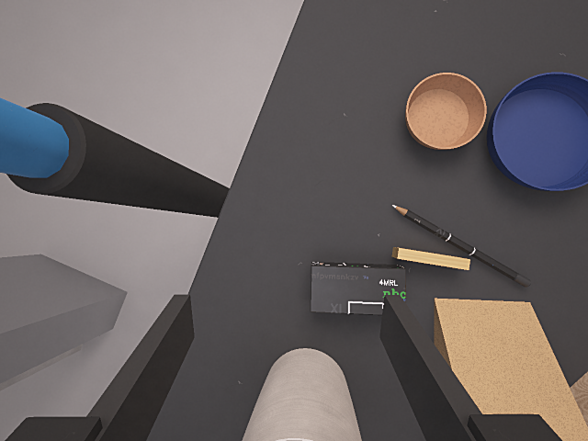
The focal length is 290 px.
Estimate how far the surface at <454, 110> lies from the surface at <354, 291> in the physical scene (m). 0.189 metres.
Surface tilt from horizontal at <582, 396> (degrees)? 90°.
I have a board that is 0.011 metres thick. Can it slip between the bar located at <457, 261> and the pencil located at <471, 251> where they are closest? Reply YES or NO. NO.
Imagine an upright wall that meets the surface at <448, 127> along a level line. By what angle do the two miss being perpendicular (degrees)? 0°.
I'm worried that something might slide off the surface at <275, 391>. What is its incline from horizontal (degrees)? 89°.
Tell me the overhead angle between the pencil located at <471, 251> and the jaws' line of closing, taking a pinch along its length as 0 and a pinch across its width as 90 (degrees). 31°.
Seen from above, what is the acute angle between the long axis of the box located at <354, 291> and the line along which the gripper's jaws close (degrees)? 1°.
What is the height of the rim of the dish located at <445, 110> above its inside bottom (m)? 0.017 metres.
